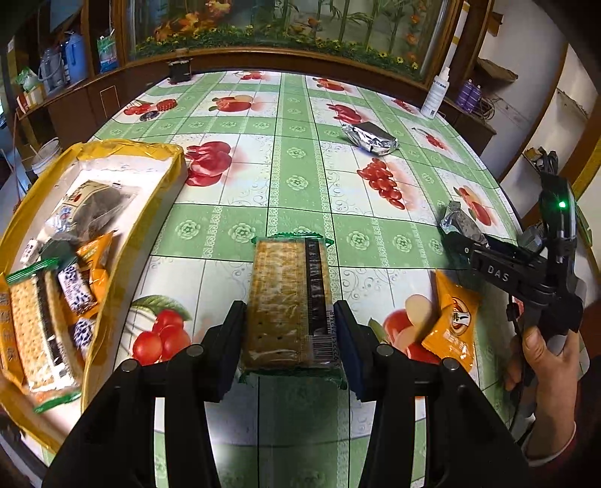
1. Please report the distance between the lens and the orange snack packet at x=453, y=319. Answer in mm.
About 154 millimeters
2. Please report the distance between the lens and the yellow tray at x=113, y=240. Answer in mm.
About 168 millimeters
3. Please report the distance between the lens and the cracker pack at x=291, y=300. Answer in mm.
About 117 millimeters
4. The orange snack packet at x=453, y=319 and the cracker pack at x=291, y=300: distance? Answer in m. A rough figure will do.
About 0.15 meters
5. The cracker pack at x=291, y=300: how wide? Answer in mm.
About 44 millimeters
